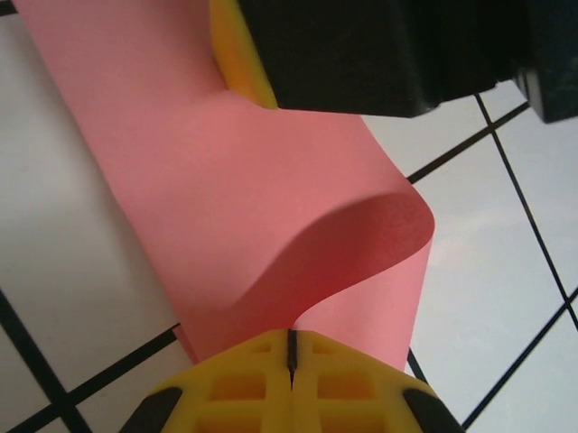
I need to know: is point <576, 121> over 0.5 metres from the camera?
No.
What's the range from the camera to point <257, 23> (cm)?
7.7 centimetres.
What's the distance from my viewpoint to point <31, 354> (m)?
0.090 metres.
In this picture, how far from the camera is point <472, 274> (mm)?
157 millimetres.
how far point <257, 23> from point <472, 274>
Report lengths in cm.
13.7 centimetres.
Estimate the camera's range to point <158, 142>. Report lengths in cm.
10.8 centimetres.
